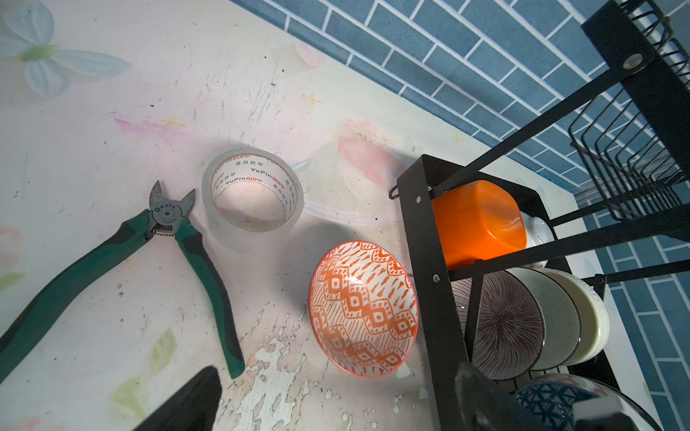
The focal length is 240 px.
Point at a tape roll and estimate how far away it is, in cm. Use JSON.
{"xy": [245, 163], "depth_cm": 25.5}
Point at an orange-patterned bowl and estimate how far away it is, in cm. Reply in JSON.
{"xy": [362, 298], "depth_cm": 27.9}
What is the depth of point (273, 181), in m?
0.279
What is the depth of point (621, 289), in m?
0.617
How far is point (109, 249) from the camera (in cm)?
19.2
